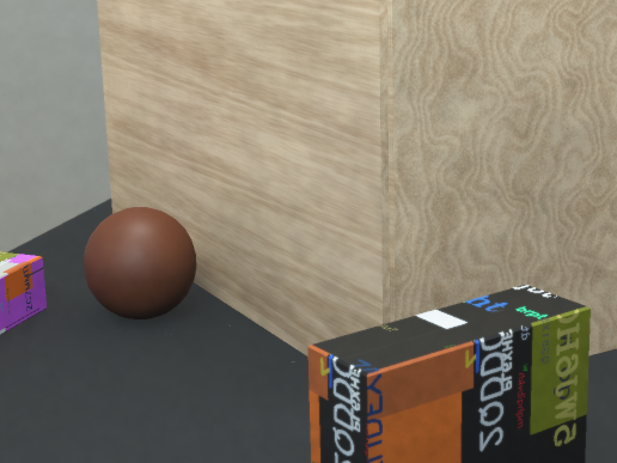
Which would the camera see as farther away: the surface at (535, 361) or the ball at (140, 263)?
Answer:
ball at (140, 263)
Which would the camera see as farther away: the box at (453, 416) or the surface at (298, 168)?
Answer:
surface at (298, 168)
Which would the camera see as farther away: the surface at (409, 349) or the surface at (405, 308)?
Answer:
surface at (405, 308)
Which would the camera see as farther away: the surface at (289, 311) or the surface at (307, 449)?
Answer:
surface at (289, 311)
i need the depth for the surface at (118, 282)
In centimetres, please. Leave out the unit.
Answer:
59.5
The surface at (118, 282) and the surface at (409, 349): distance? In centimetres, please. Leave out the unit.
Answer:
24.9
